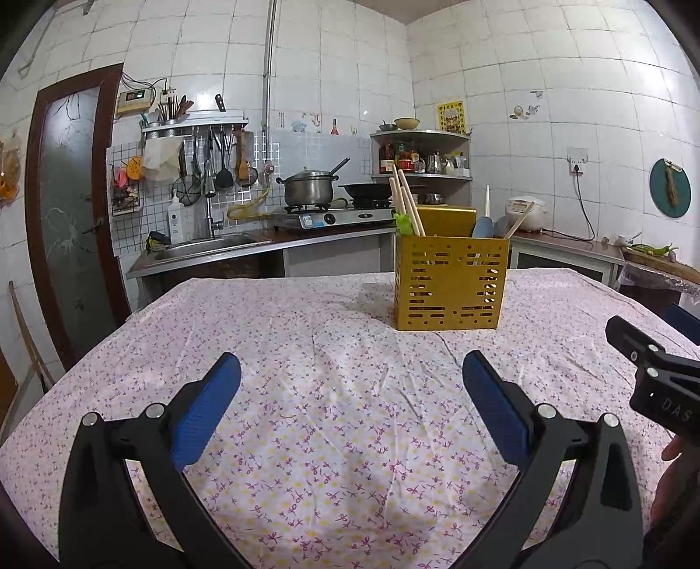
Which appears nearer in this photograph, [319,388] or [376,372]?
[319,388]

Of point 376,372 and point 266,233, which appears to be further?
point 266,233

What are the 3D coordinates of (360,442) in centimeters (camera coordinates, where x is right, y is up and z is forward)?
(0.8, -13.0, 18.7)

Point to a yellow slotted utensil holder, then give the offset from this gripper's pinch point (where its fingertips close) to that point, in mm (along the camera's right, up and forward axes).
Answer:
[450, 284], offset (134, 28, 211)

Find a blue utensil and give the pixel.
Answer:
(481,225)

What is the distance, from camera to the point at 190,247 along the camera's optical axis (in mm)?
1067

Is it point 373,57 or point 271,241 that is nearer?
point 271,241

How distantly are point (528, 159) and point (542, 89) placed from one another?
0.547m

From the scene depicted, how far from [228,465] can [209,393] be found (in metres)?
0.132

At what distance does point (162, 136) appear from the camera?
3.208ft

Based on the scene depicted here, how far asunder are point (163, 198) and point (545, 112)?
2376mm

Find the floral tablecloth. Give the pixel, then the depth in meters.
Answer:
(341, 420), 0.212 meters

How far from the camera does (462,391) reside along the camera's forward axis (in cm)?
23.5

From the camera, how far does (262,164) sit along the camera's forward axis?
4.631 ft

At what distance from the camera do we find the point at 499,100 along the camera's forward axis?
140.2 centimetres

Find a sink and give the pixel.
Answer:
[205, 245]

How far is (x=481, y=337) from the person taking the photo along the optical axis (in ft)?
1.087

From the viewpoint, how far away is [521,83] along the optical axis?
1214 mm

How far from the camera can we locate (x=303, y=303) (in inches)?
17.73

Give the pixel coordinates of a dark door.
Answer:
[65, 197]

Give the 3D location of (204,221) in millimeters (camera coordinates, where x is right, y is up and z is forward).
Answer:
(-740, 295, 1215)

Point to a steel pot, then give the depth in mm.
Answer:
(308, 190), 1239 mm

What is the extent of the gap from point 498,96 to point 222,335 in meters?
2.151
